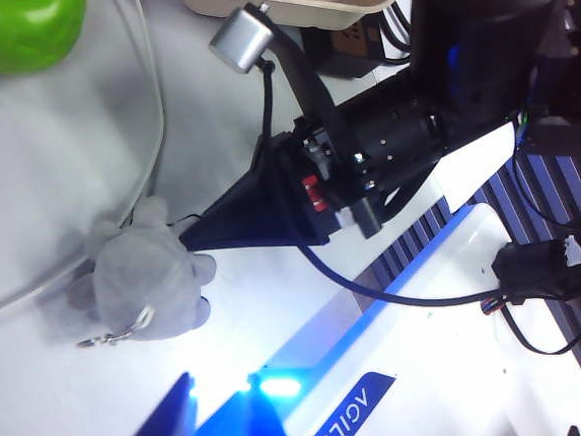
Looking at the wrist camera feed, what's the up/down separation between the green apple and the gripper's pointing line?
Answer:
2.0 inches up
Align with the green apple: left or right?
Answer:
Left
